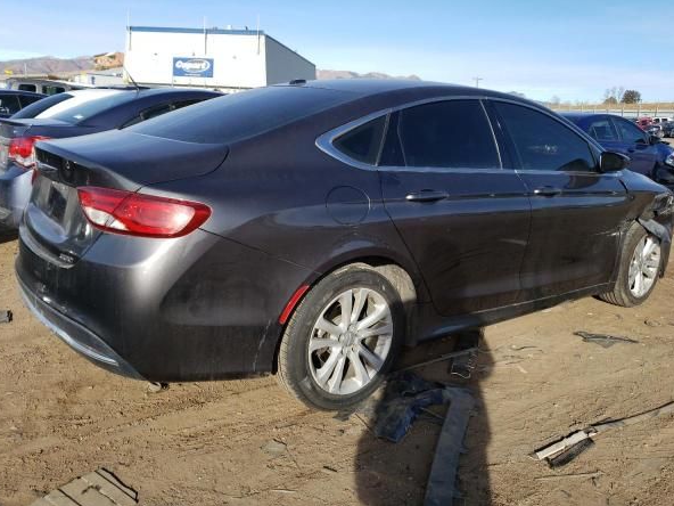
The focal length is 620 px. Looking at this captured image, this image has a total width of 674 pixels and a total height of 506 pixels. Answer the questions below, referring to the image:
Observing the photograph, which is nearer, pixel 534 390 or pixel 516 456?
pixel 516 456

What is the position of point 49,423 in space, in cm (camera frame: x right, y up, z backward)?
(-141, -84, -304)

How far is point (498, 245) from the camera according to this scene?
12.2 feet

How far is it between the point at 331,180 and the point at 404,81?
44.9 inches

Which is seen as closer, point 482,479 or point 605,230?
point 482,479

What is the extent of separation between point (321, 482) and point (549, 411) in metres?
1.40

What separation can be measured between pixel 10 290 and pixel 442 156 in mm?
3587

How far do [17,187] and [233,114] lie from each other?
277cm

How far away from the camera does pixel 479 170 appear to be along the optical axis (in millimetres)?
3692

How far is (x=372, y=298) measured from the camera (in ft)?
10.5

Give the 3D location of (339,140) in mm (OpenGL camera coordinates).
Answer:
(14, 566, -3137)

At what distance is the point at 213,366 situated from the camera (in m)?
2.79

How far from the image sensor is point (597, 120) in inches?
414

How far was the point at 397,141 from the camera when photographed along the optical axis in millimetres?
3348

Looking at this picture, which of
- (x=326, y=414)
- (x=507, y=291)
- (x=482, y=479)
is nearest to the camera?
(x=482, y=479)

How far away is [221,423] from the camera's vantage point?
10.4 ft

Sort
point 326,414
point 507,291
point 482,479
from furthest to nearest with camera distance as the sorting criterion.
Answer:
point 507,291 → point 326,414 → point 482,479

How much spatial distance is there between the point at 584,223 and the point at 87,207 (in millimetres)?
3252

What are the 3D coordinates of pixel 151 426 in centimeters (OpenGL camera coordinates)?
(-92, -86, -308)

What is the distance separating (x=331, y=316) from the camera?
10.4 ft

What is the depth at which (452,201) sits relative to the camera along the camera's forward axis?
346 cm

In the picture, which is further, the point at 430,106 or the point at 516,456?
the point at 430,106

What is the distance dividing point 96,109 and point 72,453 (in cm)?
404
